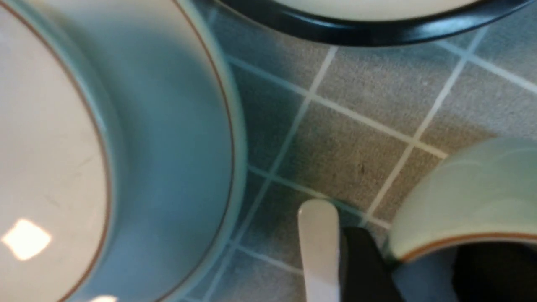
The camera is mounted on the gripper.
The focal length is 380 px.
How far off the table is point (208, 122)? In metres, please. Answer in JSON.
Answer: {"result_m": 0.019}
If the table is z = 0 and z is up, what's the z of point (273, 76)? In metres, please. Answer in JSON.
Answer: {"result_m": 0.000}
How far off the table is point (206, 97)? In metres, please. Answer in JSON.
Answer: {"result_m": 0.019}
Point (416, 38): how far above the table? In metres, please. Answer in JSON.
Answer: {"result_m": 0.018}
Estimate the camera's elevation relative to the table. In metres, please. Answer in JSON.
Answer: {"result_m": 0.153}
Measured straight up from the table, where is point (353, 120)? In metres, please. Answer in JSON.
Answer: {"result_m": 0.000}
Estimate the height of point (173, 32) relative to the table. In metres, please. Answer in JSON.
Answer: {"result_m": 0.020}
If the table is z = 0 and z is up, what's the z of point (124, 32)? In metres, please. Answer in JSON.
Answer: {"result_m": 0.018}
